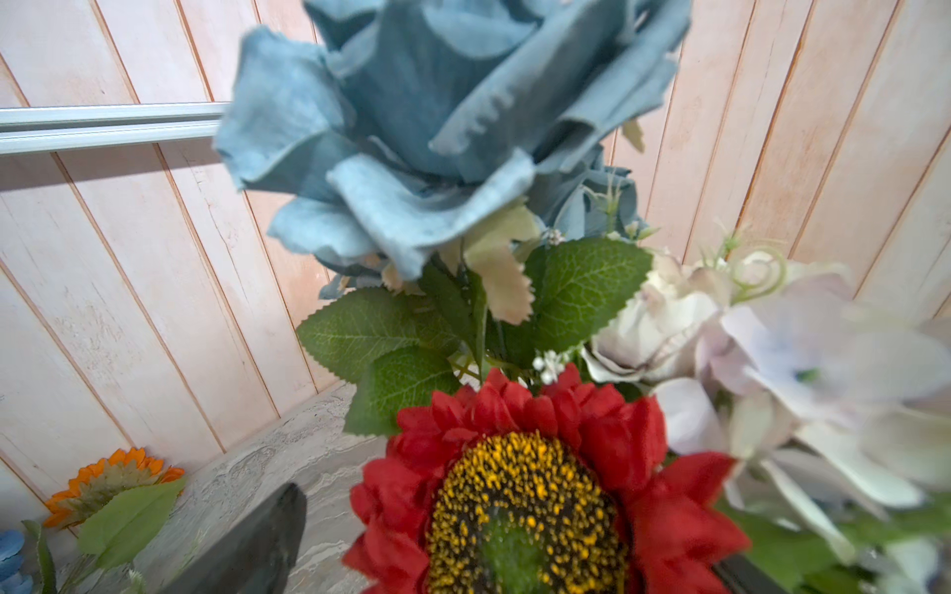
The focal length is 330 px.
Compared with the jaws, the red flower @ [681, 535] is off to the right.
